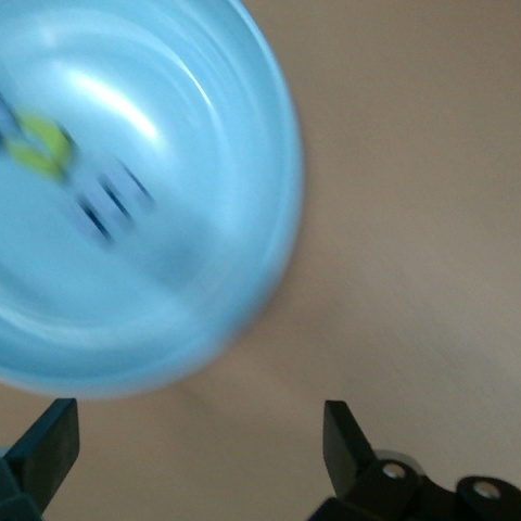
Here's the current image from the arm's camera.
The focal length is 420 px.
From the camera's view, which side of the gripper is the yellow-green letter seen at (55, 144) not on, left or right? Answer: right
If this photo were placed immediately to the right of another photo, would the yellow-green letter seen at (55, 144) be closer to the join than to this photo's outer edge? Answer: yes
